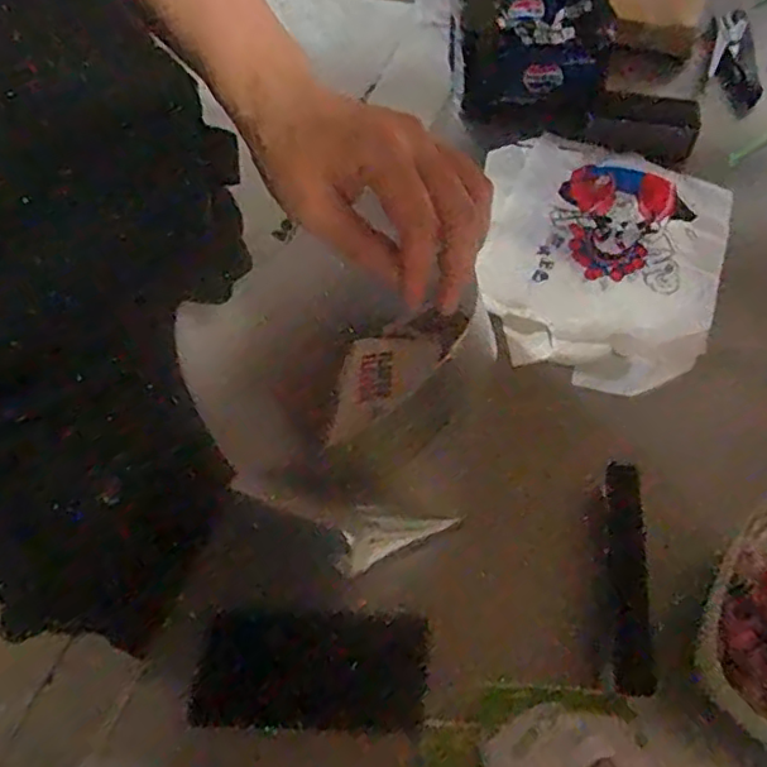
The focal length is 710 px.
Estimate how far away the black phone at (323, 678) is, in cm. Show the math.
Opposite edges: (196, 666), (428, 675)
Actual span across the line of sight ≈ 16.2 cm
Span in the image = sqrt((428 - 196)^2 + (675 - 666)^2) = 232 px
Depth = focal length * actual span / span in the image = 710 * 16.2 / 232 = 49.6 cm
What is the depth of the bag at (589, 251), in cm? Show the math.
Opposite edges: (604, 151), (604, 393)
Actual span across the line of sight ≈ 26.2 cm
Span in the image = 393 - 151 = 242 px
Depth = focal length * actual span / span in the image = 710 * 26.2 / 242 = 76.9 cm
